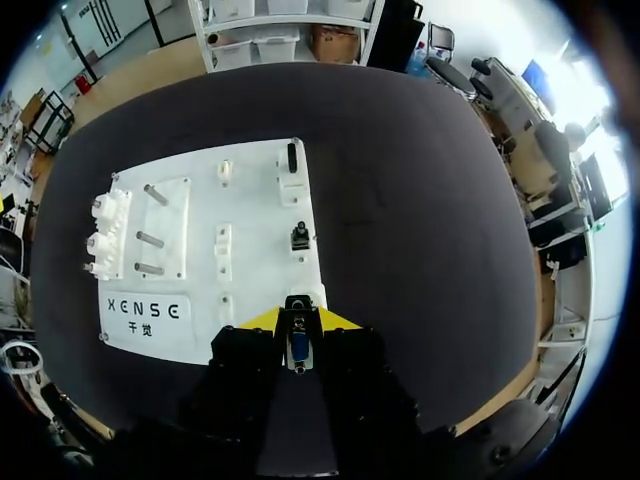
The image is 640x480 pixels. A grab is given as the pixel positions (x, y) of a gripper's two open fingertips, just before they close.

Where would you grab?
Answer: [[280, 240], [319, 240]]

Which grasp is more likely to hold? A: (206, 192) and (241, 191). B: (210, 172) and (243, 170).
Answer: B

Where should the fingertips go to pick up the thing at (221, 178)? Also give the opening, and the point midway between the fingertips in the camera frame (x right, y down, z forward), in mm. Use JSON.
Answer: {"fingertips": [[212, 172], [241, 171]], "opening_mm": 35, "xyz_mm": [-94, -71, 223]}

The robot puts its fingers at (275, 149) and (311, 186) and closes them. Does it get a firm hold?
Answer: Yes

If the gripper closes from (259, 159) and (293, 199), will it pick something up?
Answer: No

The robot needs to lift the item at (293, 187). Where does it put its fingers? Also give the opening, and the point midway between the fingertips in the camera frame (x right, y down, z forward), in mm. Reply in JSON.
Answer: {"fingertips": [[273, 150], [312, 186]], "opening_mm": 60, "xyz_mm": [-17, -67, 208]}

